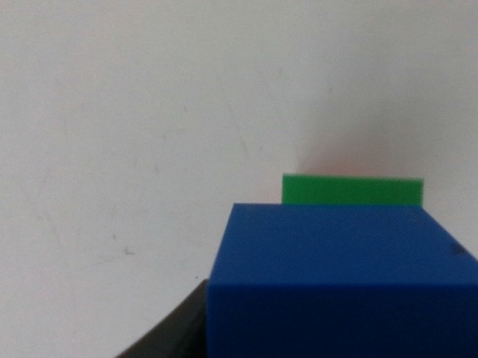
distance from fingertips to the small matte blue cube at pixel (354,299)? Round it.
0.02 m
